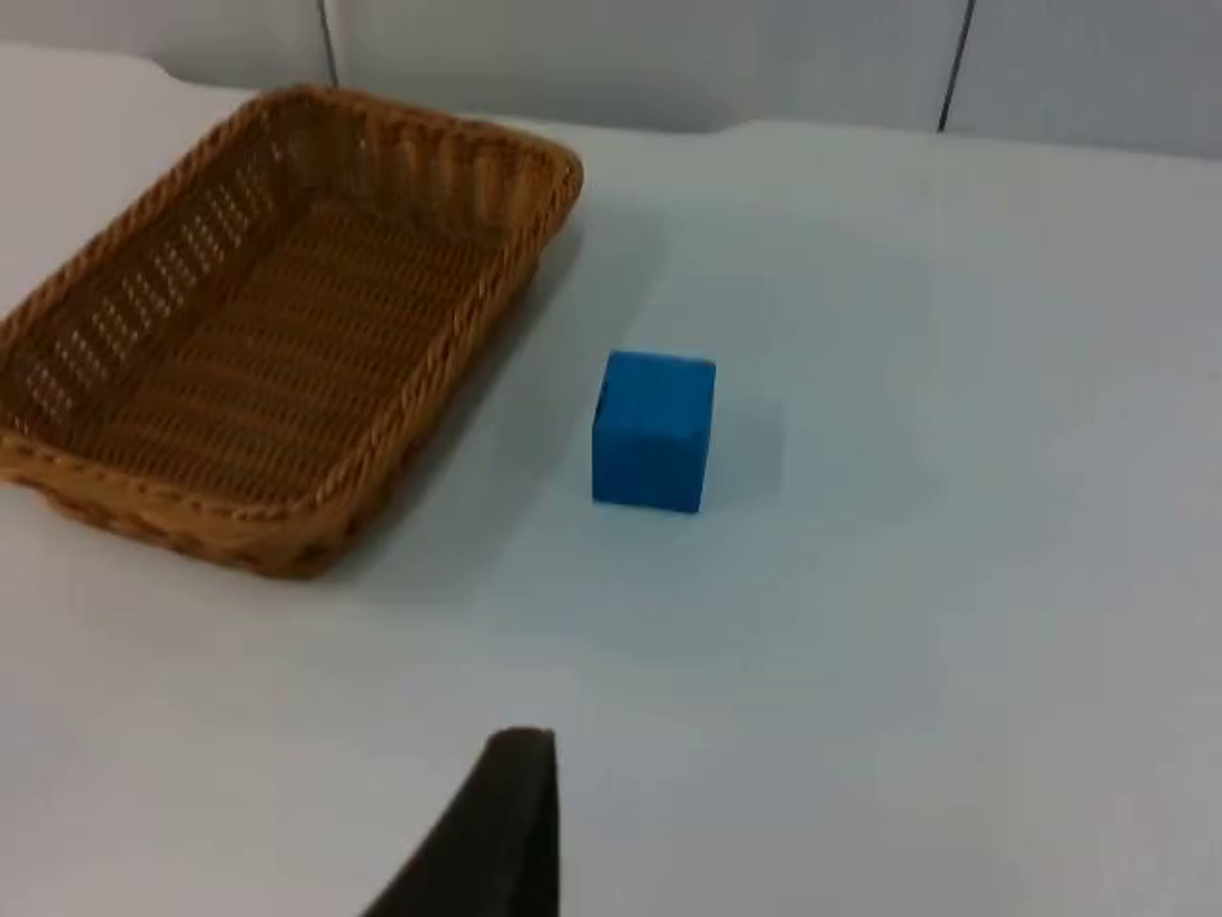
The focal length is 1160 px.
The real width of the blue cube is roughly 1.9 inches.
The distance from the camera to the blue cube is 19.4 inches.
